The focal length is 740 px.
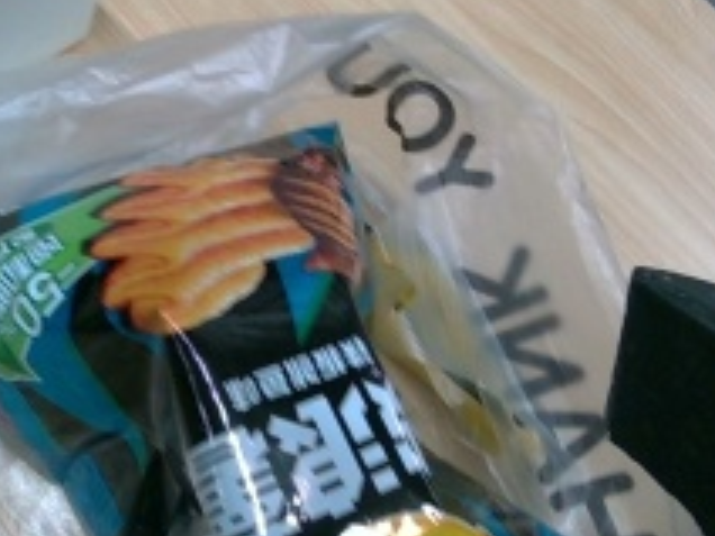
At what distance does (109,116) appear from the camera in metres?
0.20

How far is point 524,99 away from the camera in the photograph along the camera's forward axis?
256 mm

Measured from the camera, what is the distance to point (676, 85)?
0.40 m

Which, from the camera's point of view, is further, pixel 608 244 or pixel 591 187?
pixel 591 187

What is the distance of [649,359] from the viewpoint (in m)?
0.09

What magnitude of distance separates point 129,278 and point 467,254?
0.14m

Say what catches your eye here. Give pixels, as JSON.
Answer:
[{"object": "clear plastic bag", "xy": [537, 254]}]

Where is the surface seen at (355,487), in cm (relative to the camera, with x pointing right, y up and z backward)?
(-0.1, -4.4, -15.0)

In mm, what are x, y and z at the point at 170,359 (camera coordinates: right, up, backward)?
(-40, -20, -153)

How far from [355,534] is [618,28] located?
1.109 feet

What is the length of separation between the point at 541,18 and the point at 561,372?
0.693 feet

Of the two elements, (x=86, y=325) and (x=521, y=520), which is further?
(x=521, y=520)

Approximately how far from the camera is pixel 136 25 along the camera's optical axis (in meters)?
0.29

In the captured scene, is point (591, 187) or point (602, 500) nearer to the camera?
point (602, 500)

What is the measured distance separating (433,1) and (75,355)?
10.38 inches

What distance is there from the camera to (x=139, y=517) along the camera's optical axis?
0.20m

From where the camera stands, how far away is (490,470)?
0.863 feet

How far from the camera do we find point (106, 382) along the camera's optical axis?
0.17 m
